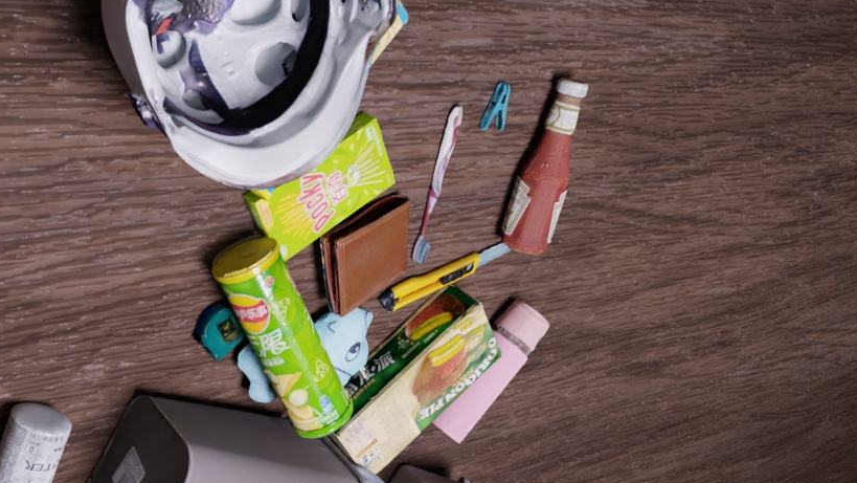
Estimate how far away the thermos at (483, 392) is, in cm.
127.6
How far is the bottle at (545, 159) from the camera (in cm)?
113.8
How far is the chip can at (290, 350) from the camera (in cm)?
98.6
